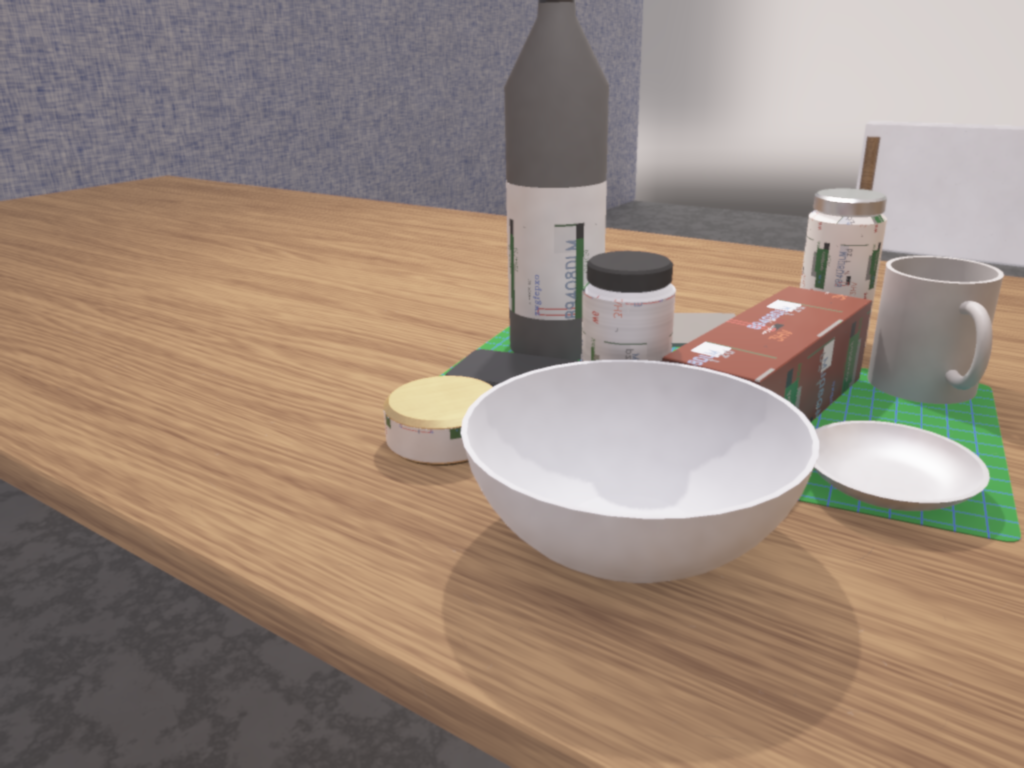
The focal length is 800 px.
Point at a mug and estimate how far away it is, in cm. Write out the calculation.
Pixel: (934, 328)
Edges: (877, 320), (992, 339)
Span in the image = sqrt((992 - 877)^2 + (339 - 320)^2) = 117 px
Actual span ≈ 8.9 cm
Depth = focal length * actual span / span in the image = 800 * 8.9 / 117 = 60.9 cm
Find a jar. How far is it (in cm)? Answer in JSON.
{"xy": [845, 243], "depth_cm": 68.0}
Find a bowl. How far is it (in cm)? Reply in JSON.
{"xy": [898, 465], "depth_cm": 52.9}
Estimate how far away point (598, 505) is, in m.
0.493
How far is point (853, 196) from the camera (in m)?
0.681
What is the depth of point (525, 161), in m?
0.662
